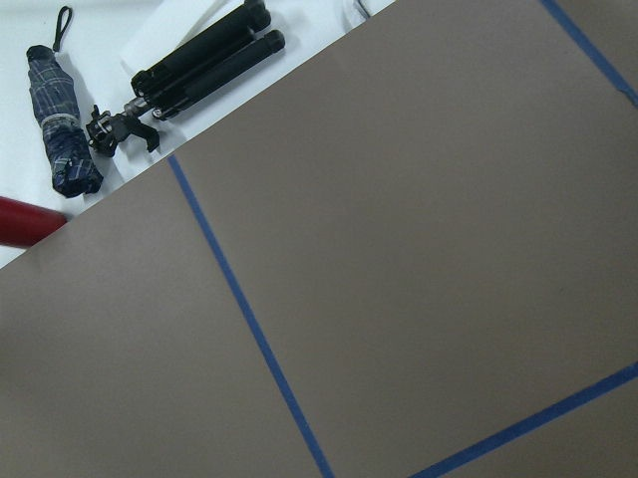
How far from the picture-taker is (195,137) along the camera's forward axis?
0.51 m

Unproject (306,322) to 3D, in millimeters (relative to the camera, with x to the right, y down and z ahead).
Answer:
(-13, 78, 448)

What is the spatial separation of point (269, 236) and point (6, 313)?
340mm

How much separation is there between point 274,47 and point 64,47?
347 millimetres

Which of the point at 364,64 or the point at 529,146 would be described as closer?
the point at 529,146

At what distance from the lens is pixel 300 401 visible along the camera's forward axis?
43.9 cm

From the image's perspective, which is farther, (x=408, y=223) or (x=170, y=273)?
(x=170, y=273)

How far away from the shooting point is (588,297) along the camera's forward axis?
387 mm

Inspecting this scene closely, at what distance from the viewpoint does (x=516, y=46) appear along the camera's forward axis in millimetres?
430

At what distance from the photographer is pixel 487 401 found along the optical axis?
1.300 feet

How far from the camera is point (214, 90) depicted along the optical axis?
0.61 m

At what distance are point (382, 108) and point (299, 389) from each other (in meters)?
0.28

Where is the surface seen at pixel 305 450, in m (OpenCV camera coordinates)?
(-0.013, 0.195, 0.432)

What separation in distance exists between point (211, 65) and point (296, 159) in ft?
0.71

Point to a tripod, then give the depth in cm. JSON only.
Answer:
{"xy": [200, 60], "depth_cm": 58.7}

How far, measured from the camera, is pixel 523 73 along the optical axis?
425 mm

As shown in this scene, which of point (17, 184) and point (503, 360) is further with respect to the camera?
point (17, 184)

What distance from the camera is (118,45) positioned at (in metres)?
0.66
